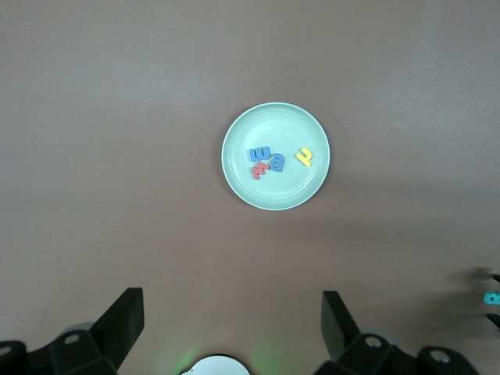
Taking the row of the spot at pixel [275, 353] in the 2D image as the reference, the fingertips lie above it.
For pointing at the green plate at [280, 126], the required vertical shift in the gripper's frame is up.
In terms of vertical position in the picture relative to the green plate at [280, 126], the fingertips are further down.
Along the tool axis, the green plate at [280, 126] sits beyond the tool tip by 41.7cm.
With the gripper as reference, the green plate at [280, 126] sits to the right.
